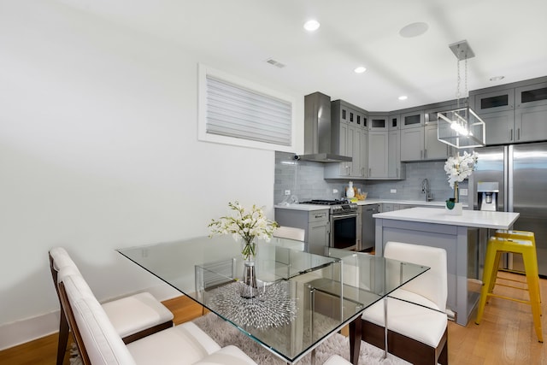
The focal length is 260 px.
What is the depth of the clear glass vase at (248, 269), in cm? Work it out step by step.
Endpoints: (249, 243), (248, 299)
Physical size: about 29.7 cm
Size in the image = sqrt((249 - 248)^2 + (299 - 243)^2) = 56 px
Distance = focal length * physical size / size in the image = 260 * 29.7 / 56 = 137.9 cm
